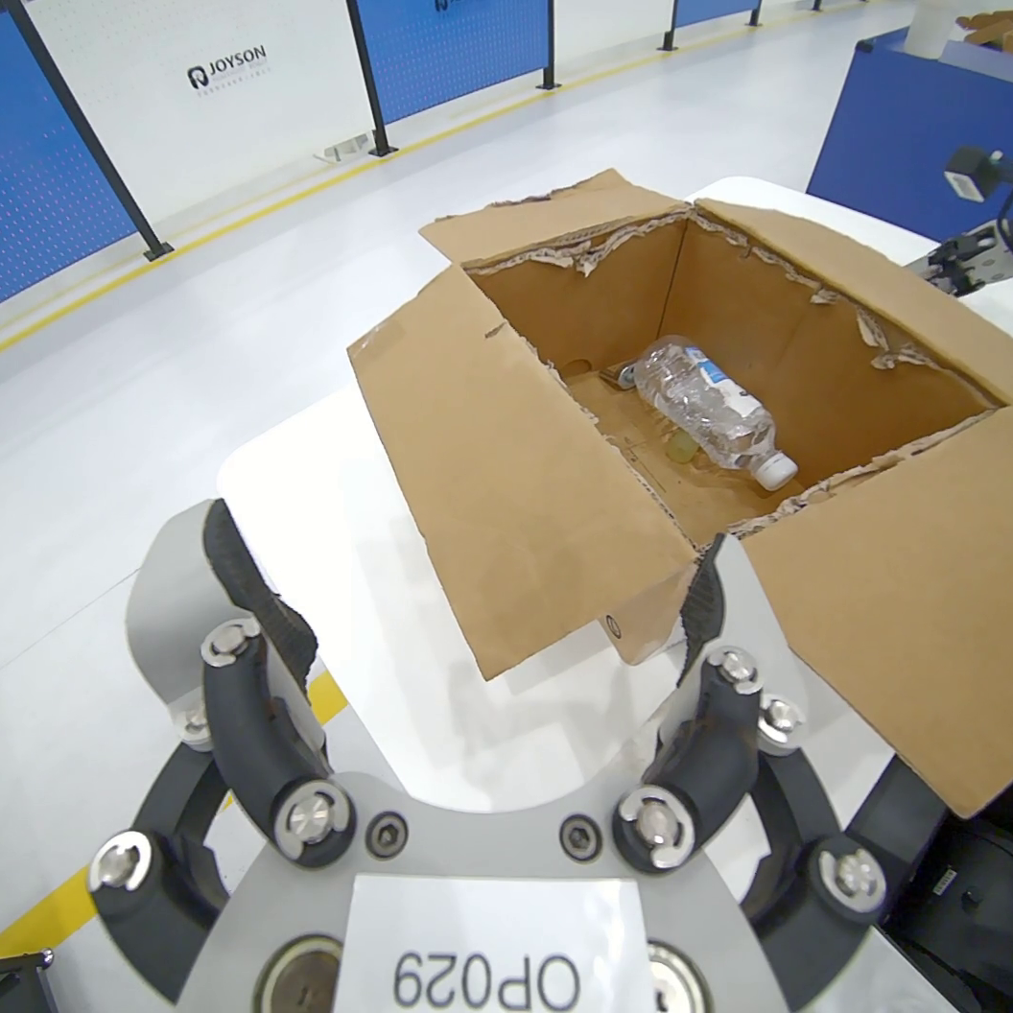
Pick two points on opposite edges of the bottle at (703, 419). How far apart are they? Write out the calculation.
Physical size ~ 18.0 cm
Edge pixels: (638, 362), (781, 487)
Size in pixels = sqrt((781 - 638)**2 + (487 - 362)**2) = 190 px
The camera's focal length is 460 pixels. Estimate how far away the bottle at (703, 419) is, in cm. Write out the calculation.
Depth = focal length * physical size / size in pixels = 460 * 18.0 / 190 = 43.6 cm
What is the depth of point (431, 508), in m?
0.269
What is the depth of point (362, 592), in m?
0.385
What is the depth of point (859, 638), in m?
0.172
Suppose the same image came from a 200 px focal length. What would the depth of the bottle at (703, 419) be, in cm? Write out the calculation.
Depth = focal length * physical size / size in pixels = 200 * 18.0 / 190 = 18.9 cm
